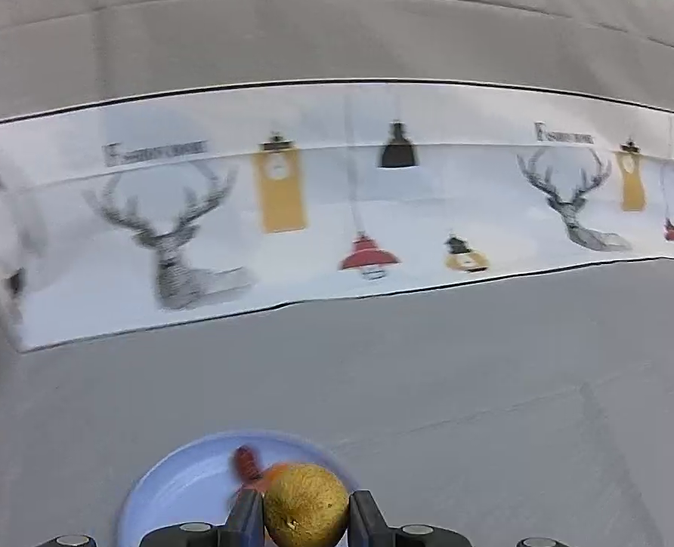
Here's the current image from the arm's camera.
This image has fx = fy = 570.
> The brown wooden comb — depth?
Not in the image.
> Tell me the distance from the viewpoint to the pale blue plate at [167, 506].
Around 408 mm.
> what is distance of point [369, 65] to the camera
Around 711 mm.
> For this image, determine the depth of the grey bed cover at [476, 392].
Around 555 mm.
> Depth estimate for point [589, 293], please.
Around 721 mm.
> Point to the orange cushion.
Not in this picture.
